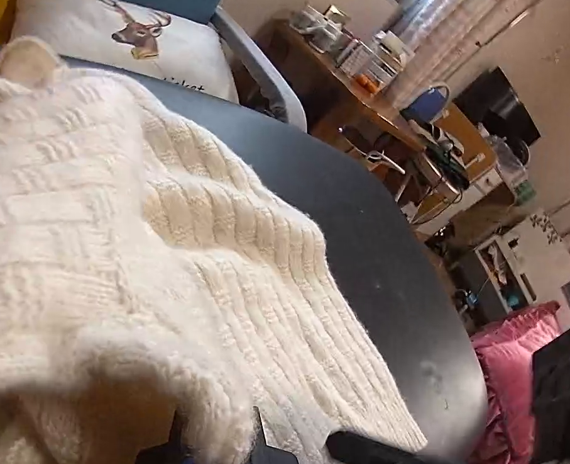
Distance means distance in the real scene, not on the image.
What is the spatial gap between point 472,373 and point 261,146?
47.9cm

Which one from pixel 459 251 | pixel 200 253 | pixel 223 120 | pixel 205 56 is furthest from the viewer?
pixel 459 251

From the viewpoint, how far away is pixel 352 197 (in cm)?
62.1

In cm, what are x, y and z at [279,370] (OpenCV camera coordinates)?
(-0.2, 10.3, 27.8)

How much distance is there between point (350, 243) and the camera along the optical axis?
51.5cm

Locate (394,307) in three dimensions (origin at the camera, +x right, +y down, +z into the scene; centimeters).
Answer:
(14.5, 9.3, 49.1)

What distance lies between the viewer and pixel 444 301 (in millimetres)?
644

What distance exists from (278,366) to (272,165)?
292mm

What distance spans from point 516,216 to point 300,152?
2.624 metres

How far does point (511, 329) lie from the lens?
1.164 meters

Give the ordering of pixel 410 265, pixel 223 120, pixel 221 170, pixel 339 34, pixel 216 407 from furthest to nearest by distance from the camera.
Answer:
pixel 339 34, pixel 410 265, pixel 223 120, pixel 221 170, pixel 216 407

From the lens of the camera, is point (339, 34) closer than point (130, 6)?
No

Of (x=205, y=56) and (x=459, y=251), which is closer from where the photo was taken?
(x=205, y=56)

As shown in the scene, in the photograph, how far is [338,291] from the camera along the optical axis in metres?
0.422

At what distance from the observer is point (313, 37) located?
1.270 m

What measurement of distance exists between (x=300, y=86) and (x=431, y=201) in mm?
914

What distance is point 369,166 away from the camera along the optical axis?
1369 millimetres

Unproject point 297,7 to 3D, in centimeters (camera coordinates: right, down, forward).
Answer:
(8.5, -86.2, 131.2)

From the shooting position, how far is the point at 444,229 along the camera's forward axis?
252.5cm

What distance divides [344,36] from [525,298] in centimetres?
208.4

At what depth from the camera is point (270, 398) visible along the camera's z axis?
24.9 cm

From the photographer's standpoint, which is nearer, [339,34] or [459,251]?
[339,34]

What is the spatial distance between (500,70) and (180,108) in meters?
2.260
